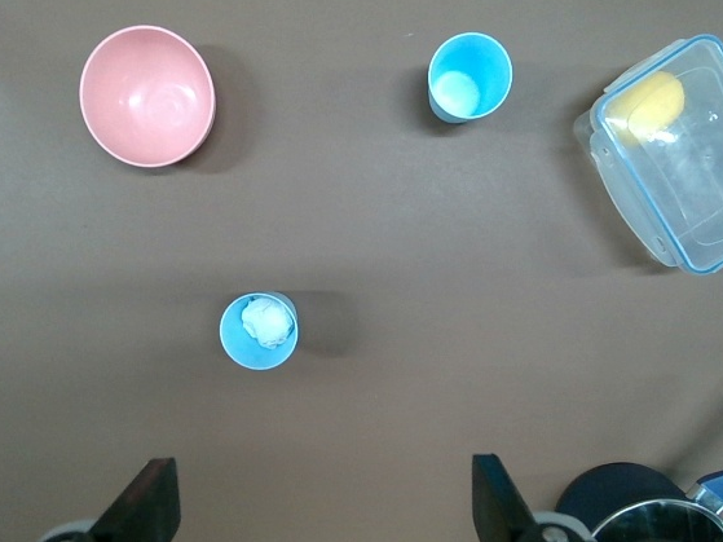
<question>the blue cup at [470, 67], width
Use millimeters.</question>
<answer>about 84 mm</answer>
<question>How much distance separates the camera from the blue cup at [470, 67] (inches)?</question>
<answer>about 20 in</answer>
